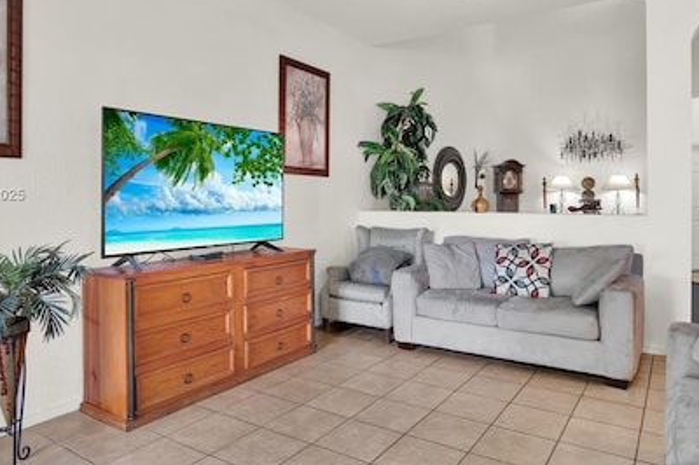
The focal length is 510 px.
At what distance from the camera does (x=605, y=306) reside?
10.4 feet

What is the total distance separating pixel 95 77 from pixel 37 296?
4.47 ft

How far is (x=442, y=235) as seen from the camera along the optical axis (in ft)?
15.6

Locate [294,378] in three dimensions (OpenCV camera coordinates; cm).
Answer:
(-36, 94, 344)

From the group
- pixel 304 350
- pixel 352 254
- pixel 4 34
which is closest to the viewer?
pixel 4 34

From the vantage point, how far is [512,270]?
377 cm

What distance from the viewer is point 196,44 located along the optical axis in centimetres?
352

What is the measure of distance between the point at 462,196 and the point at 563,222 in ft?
11.2

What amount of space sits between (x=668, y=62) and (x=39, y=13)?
4138 mm

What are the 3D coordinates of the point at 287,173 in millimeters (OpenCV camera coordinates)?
(-525, -507, 4338)

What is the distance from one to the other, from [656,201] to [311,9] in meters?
3.18

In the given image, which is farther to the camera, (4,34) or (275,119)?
(275,119)

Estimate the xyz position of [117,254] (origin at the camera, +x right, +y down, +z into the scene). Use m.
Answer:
(-1.29, 0.11, 2.91)

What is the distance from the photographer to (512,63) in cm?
727

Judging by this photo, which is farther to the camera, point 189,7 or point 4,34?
point 189,7

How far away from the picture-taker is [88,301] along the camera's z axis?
2.90 m

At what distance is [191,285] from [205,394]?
65 cm

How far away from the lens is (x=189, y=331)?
3.00 m

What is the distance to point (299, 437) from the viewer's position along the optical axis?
261 centimetres

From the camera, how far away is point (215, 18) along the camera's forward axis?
3.65m

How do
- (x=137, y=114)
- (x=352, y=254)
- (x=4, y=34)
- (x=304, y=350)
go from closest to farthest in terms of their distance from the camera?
1. (x=4, y=34)
2. (x=137, y=114)
3. (x=304, y=350)
4. (x=352, y=254)

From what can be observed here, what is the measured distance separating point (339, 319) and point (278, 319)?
0.96m

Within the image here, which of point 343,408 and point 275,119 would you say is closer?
point 343,408
